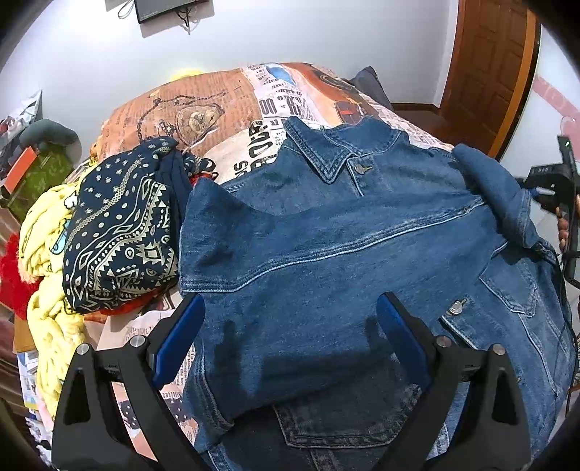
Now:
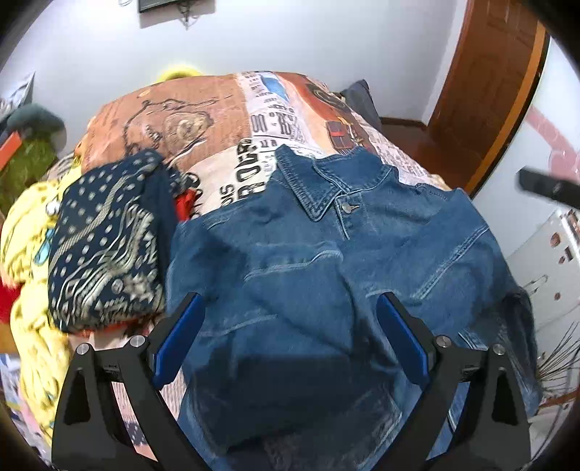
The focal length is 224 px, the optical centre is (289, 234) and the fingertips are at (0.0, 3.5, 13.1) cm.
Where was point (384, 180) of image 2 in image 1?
[395, 143]
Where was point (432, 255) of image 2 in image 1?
[451, 209]
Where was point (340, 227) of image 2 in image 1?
[354, 188]
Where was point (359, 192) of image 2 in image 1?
[370, 154]
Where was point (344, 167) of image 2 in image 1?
[354, 134]
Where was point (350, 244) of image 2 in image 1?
[365, 202]
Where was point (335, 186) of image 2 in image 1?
[346, 150]
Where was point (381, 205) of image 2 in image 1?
[394, 165]
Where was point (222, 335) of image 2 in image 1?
[234, 291]
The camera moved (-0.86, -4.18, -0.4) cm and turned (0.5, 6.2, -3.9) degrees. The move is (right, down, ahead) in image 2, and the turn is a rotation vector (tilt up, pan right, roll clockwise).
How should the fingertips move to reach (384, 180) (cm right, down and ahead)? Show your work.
Match in image 1: (395, 143)
Lens distortion: too large to triangulate
Estimated depth ≈ 30.8 cm
Right of the camera ≈ 14.2 cm
Down from the camera ≈ -8.0 cm
From the fingertips = (right, down, depth) - fingertips = (14.2, -8.0, 30.8) - (0.0, 3.5, 13.1) = (14.2, -11.5, 17.7) cm
Between the fingers? no
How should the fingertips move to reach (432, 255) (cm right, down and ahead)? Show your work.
Match in image 1: (451, 209)
Lens distortion: too large to triangulate
Estimated depth ≈ 24.9 cm
Right of the camera ≈ 18.6 cm
Down from the camera ≈ 2.8 cm
From the fingertips = (right, down, depth) - fingertips = (18.6, 2.8, 24.9) - (0.0, 3.5, 13.1) = (18.6, -0.7, 11.8) cm
Between the fingers? no
